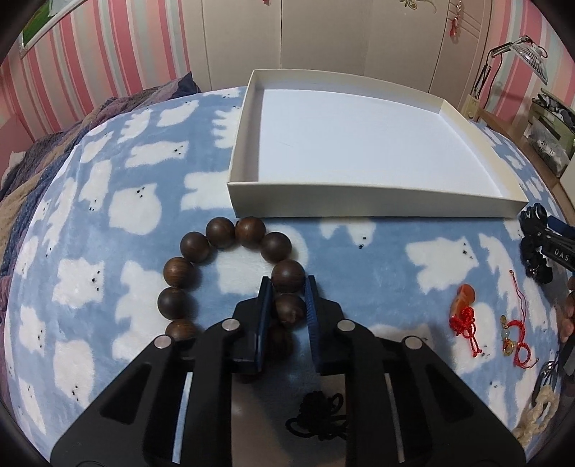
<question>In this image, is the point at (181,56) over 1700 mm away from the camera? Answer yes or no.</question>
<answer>no</answer>
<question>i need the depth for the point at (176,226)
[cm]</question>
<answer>Approximately 14.3 cm.</answer>
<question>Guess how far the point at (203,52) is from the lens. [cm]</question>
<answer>Close to 65.8 cm.</answer>
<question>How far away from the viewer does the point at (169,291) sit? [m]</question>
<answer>0.105 m, roughly.</answer>
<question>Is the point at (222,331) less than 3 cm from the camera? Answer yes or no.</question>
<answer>no</answer>
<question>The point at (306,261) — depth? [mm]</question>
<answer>135 mm or so.</answer>
